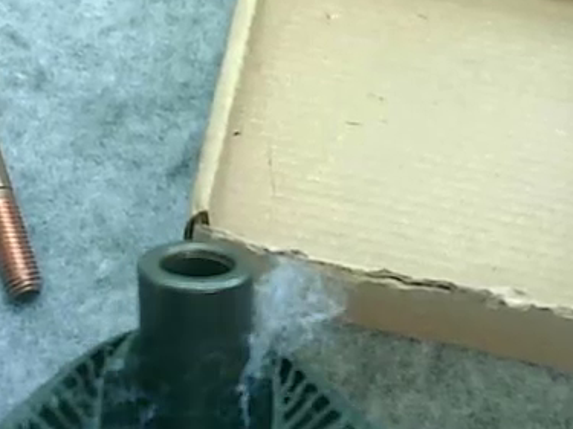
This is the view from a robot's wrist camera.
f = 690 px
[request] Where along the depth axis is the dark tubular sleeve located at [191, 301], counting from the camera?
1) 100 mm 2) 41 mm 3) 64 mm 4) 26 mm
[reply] 1) 100 mm
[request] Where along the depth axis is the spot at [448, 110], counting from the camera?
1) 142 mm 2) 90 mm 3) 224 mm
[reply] 3) 224 mm
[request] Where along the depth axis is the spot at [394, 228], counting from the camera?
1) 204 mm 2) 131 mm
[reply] 1) 204 mm
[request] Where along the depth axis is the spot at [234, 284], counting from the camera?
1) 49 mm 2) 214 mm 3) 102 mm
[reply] 3) 102 mm
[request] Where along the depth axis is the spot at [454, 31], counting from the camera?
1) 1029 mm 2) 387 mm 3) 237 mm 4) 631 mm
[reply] 3) 237 mm
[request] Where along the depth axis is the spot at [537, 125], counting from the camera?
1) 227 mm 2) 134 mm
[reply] 1) 227 mm
